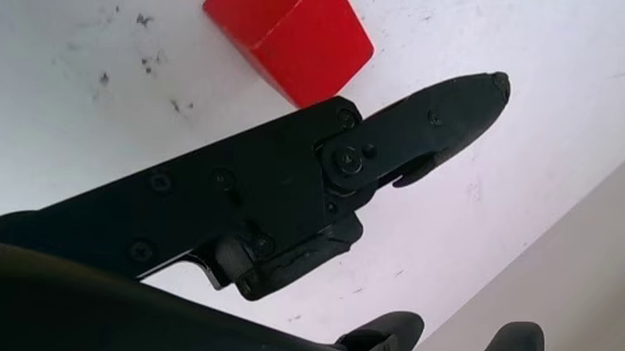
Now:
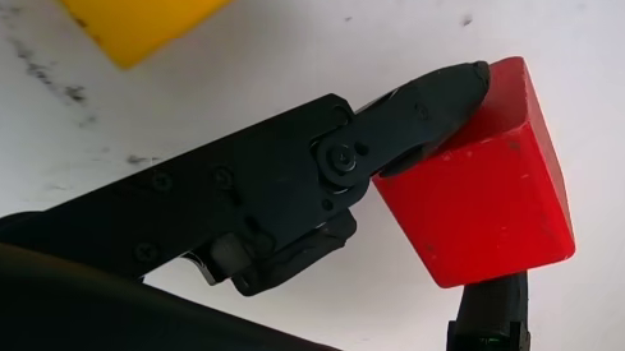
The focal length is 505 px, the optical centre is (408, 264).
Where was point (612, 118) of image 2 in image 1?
out of view
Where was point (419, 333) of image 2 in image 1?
[391, 194]
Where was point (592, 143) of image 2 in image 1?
[530, 0]
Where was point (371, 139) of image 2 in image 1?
on the gripper
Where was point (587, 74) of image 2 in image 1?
out of view
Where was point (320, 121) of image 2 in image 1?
on the gripper
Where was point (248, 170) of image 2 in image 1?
on the gripper
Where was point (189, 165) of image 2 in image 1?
on the gripper
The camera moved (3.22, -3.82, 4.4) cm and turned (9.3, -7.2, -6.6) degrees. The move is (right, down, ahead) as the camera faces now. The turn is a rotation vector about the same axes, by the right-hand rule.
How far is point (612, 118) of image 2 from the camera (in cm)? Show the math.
Match in image 1: out of view, so can't triangulate
Depth by eye ≈ 32.2 cm
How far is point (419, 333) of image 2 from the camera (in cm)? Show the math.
Match in image 1: (391, 194)
Lens distortion: small
With the camera's turn undone = (391, 194) rotated by (-9.3, 7.2, 6.6) degrees = (458, 278)
Parallax in y = 278 - 333 = -55 px
Pixels from centre = 278 - 264 = 14 px
Depth = (focal length × move down - pixels from centre × move ahead) / parallax = (505 × (-3.82) - 14 × 4.4) / (-55) = (-1929.1 - 61.6) / (-55) = -1990.7 / (-55) = 36.2 cm
